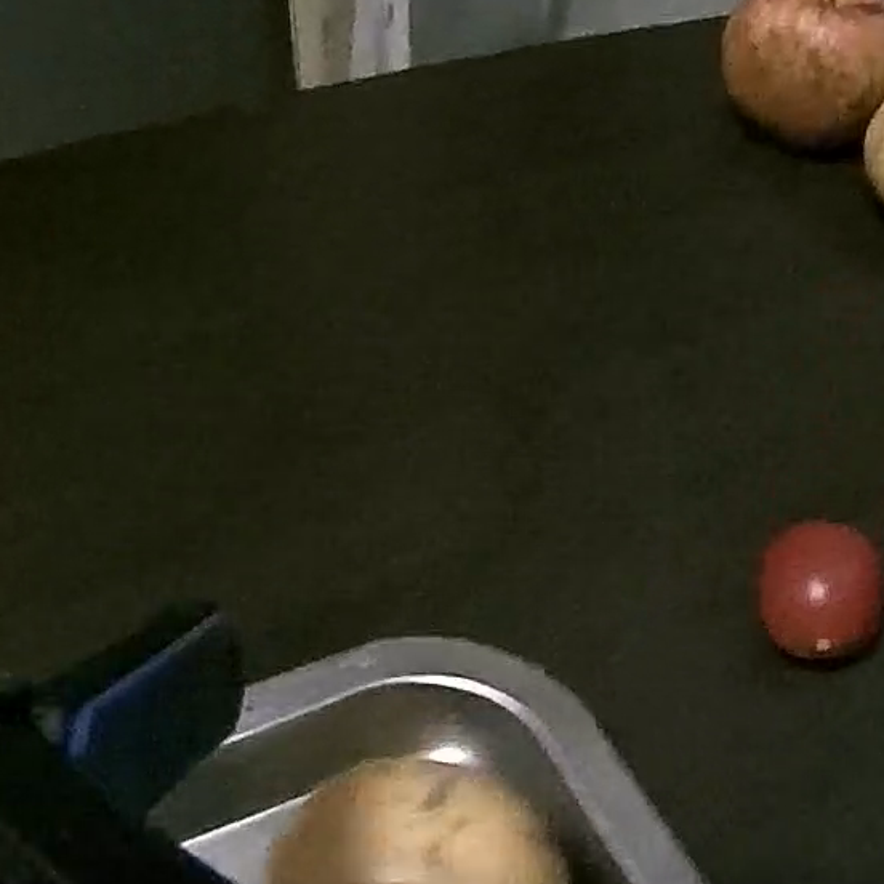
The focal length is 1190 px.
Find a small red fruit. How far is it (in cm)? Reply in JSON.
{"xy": [822, 601], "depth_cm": 24.2}
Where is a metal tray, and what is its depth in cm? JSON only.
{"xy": [457, 702], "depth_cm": 22.8}
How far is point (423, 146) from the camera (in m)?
0.394
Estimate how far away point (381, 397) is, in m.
0.306
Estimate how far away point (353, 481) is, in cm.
28.5
